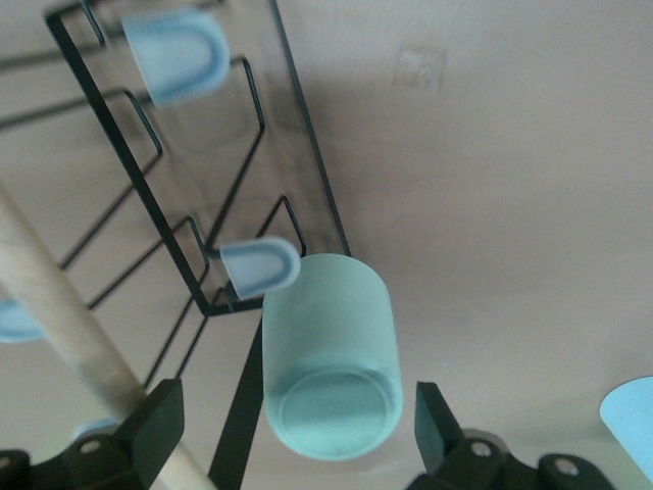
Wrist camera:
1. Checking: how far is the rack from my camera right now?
Approximately 0.287 m
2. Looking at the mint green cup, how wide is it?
Approximately 0.062 m
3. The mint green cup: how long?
Approximately 0.100 m
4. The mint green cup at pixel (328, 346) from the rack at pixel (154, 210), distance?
Approximately 0.189 m
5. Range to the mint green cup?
Approximately 0.166 m
